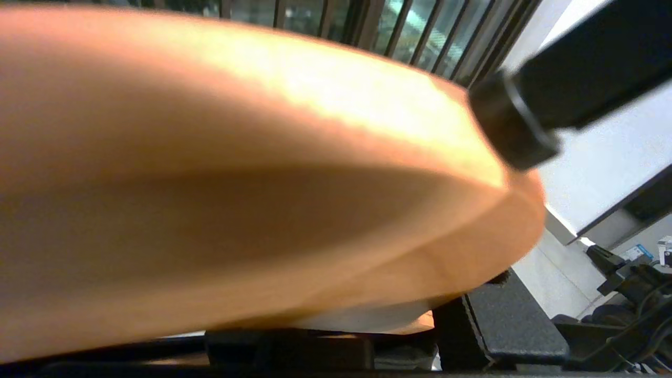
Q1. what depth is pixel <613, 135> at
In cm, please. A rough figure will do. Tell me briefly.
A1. Pixel <613, 135> sits 127 cm from the camera.

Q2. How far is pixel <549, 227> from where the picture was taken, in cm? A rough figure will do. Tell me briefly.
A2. In camera coordinates, pixel <549, 227> has a depth of 158 cm.

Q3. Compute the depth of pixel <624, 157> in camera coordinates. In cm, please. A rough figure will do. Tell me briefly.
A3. In camera coordinates, pixel <624, 157> has a depth of 127 cm.

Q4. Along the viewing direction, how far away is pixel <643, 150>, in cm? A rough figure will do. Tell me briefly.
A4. Seen from the camera, pixel <643, 150> lies at a depth of 121 cm.

